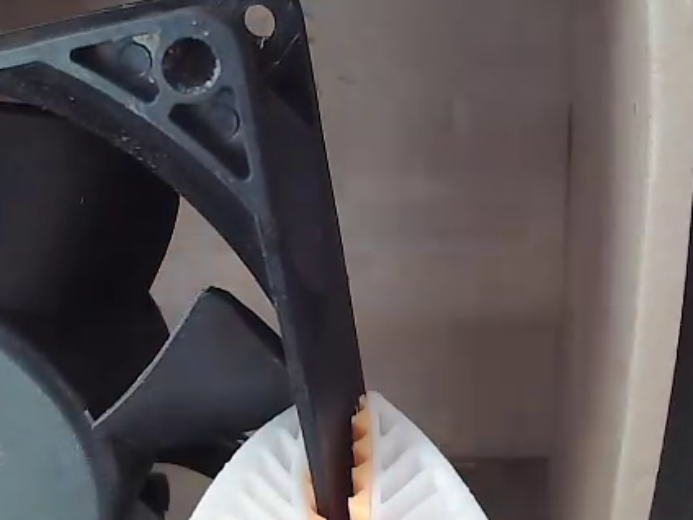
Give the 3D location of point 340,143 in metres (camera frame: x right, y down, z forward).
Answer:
(-0.001, -0.025, 0.190)

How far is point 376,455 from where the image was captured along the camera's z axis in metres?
0.132

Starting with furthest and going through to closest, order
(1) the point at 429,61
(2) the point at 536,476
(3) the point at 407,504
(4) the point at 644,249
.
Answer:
(2) the point at 536,476 > (1) the point at 429,61 > (3) the point at 407,504 > (4) the point at 644,249

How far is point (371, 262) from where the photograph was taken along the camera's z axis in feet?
0.647

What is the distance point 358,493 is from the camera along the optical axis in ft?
0.419

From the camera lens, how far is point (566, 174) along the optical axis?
0.183m

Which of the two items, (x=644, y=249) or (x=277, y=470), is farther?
(x=277, y=470)

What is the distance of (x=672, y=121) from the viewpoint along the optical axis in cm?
9.4

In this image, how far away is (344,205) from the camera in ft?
0.638

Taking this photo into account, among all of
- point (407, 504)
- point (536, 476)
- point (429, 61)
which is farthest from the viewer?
point (536, 476)

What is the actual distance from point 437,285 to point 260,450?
0.078 meters

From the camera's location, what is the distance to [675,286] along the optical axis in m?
0.100

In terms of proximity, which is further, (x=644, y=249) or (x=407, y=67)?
(x=407, y=67)

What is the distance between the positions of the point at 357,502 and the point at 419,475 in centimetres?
1.0

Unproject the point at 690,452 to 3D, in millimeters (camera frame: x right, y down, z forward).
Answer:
(85, 47, 203)

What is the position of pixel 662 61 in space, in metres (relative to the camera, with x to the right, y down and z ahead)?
(0.035, -0.022, 0.092)

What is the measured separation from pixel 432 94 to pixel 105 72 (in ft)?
0.312

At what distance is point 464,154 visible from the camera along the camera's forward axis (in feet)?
0.611

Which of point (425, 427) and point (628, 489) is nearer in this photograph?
point (628, 489)

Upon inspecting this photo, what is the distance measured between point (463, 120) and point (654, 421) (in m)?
0.093

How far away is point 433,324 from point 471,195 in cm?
3.1

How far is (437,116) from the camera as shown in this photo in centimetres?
18.5

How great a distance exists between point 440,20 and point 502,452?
0.328 feet
